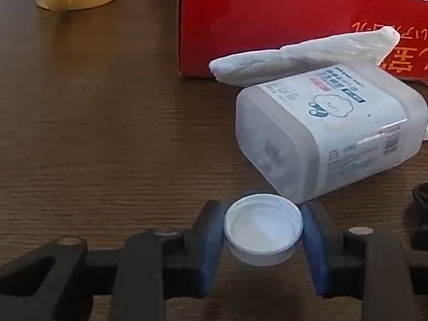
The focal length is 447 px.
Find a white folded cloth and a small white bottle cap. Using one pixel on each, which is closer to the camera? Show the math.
White folded cloth: at (303, 58), depth ≈ 24.7 cm
Small white bottle cap: at (264, 229), depth ≈ 13.4 cm
Compare the depths: 13.4 < 24.7
Closer to the camera: small white bottle cap
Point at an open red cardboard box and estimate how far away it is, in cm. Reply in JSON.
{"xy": [298, 21], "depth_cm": 29.3}
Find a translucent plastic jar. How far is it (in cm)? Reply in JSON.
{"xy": [327, 129], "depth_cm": 19.7}
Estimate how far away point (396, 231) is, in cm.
20.2
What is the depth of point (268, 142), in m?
0.214
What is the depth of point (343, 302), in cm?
16.6
